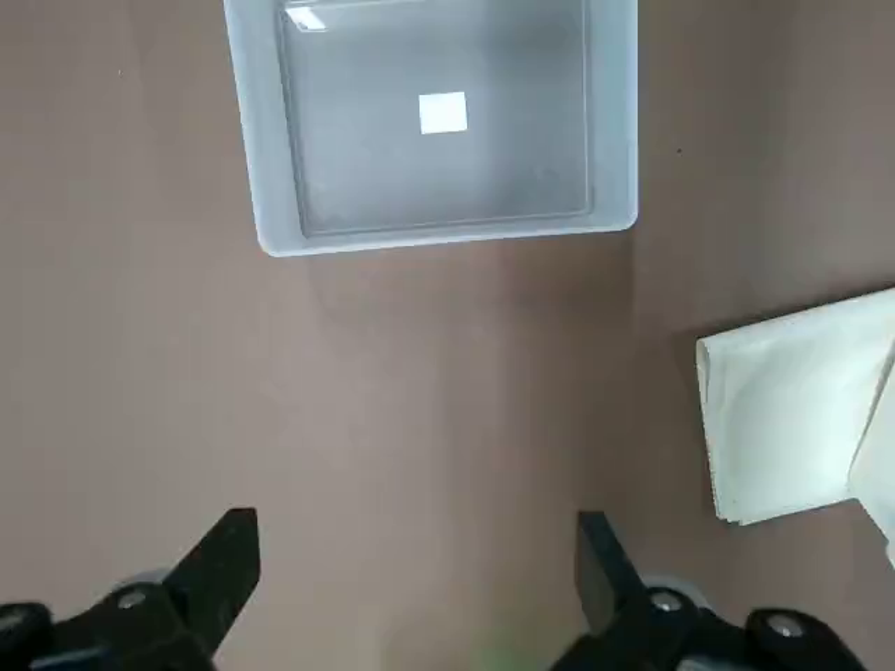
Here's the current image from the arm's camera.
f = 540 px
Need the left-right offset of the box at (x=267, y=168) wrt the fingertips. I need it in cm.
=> left: 16 cm
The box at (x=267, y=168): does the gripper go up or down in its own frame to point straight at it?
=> up
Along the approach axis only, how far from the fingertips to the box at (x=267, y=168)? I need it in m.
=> 0.35 m
